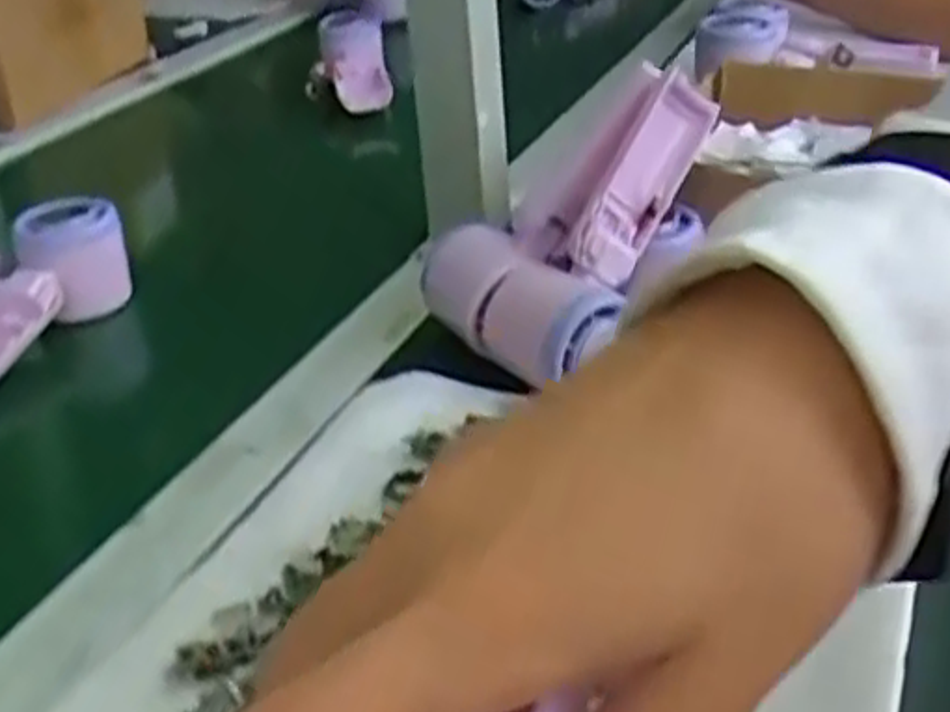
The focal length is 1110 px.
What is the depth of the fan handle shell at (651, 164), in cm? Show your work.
Edge pixels: (692, 83), (585, 276)
True span ~ 10.7 cm
Apparent span = sqrt((692 - 585)**2 + (276 - 83)**2) = 221 px
Depth = focal length * true span / apparent span = 1110 * 10.7 / 221 = 53.7 cm
